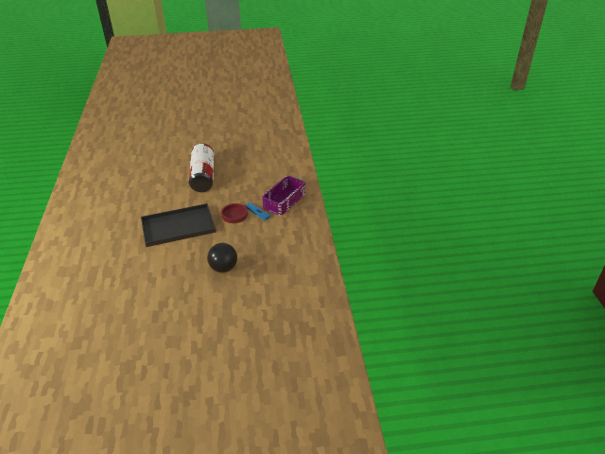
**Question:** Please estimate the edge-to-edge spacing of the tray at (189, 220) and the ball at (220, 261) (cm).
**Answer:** 8.4

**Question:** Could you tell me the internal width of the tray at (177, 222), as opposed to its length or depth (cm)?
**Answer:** 8.6

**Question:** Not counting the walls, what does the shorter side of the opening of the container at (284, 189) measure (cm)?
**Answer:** 4.4

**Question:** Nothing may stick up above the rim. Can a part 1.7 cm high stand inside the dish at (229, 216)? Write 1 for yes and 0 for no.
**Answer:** 0

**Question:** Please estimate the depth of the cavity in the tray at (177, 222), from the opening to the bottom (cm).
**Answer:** 0.9

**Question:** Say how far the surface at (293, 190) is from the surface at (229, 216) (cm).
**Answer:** 16.3

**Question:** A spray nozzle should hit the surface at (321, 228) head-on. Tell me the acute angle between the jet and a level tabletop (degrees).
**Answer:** 90

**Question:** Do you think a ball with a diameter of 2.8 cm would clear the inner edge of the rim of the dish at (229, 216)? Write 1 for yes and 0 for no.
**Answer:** 1

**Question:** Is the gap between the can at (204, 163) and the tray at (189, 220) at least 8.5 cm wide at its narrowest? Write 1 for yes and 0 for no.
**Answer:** 0

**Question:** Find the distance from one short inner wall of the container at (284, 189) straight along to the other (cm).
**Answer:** 9.2

